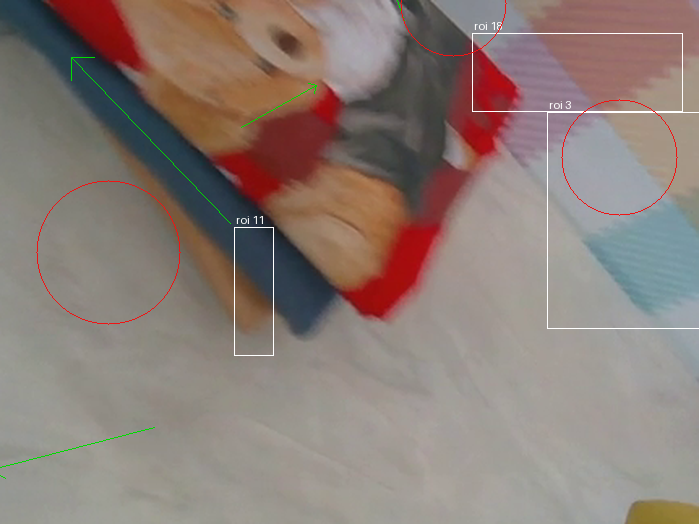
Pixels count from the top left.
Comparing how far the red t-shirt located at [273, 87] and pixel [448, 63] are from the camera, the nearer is the red t-shirt located at [273, 87].
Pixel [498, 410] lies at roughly forty-four centimetres from the camera.
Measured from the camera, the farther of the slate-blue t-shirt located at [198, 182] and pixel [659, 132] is pixel [659, 132].
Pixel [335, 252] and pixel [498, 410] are twenty-one centimetres apart.
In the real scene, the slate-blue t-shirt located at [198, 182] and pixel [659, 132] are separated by thirty-six centimetres, point to point.
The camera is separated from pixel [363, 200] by thirty centimetres.
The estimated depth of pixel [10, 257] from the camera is thirty centimetres.
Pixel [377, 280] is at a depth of thirty centimetres.
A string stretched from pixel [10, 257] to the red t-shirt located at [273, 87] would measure fifteen centimetres.
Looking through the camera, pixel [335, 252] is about twenty-nine centimetres away.
